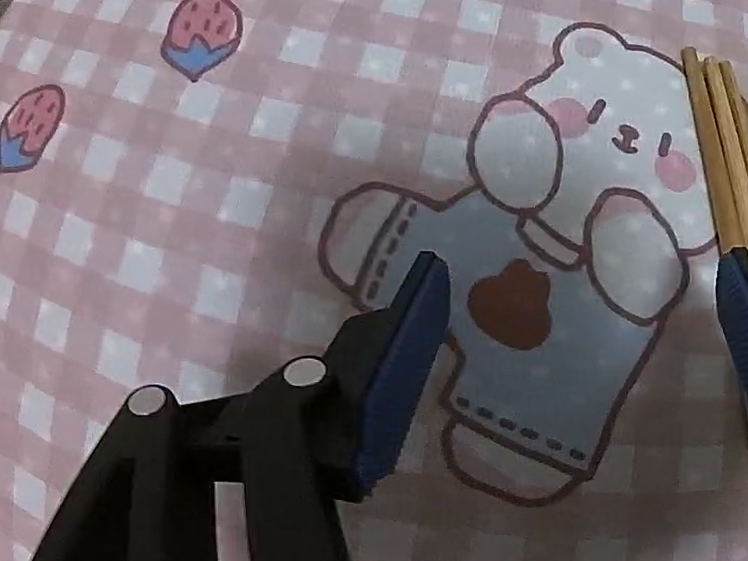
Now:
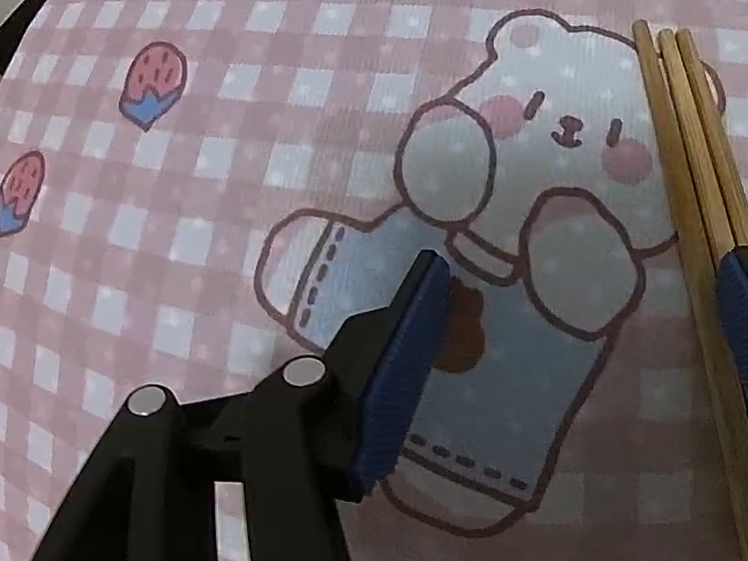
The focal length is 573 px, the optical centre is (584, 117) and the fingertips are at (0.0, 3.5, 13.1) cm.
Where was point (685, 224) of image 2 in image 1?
[725, 230]
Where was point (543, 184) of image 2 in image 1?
[605, 183]
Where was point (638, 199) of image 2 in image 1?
[684, 205]
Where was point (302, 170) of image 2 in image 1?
[373, 143]
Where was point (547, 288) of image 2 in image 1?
[607, 276]
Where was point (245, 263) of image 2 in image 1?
[308, 230]
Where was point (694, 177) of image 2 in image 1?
[734, 191]
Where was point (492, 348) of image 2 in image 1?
[557, 328]
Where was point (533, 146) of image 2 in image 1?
[596, 148]
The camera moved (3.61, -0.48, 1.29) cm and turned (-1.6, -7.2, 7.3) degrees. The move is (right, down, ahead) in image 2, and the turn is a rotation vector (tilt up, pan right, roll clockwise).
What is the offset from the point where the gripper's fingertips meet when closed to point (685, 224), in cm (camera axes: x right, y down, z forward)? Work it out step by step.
In image 1: (725, 230)
Lens distortion: small
Corrected for the turn = (725, 230) rotated by (1.6, 7.2, -7.3) degrees = (816, 194)
Parallax in x = 816 - 685 = 131 px
Pixels from centre = 816 - 584 = 232 px
Depth = (focal length × move right - pixels from centre × move ahead) / parallax = (573 × 3.61 - 232 × 1.29) / 131 = (2068.53 - 299.28) / 131 = 1769.25 / 131 = 13.5 cm
Right of the camera = (x - centre x) × depth / focal length = (685 - 584) × 13.5 / 573 = 2.4 cm
Down from the camera = (y - centre y) × depth / focal length = (224 - 117) × 13.5 / 573 = 2.5 cm
From the fingertips = (right, down, depth) - fingertips = (2.4, 2.5, 13.5) - (0.0, 3.5, 13.1) = (2.4, -1.0, 0.4) cm
Would closing now pinch that exact spot? maybe
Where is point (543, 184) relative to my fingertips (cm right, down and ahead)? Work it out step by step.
In image 1: (605, 183)
Lens distortion: small
Corrected for the turn = (605, 183) rotated by (1.6, 7.2, -7.3) degrees = (685, 160)
Parallax in x = 685 - 543 = 142 px
Pixels from centre = 685 - 584 = 101 px
Depth = (focal length × move right - pixels from centre × move ahead) / parallax = (573 × 3.61 - 101 × 1.29) / 142 = (2068.53 - 130.29) / 142 = 1938.24 / 142 = 13.6 cm
Right of the camera = (x - centre x) × depth / focal length = (543 - 584) × 13.6 / 573 = -1.0 cm
Down from the camera = (y - centre y) × depth / focal length = (184 - 117) × 13.6 / 573 = 1.6 cm
From the fingertips = (right, down, depth) - fingertips = (-1.0, 1.6, 13.6) - (0.0, 3.5, 13.1) = (-1.0, -1.9, 0.5) cm
Would closing now pinch that exact spot? maybe
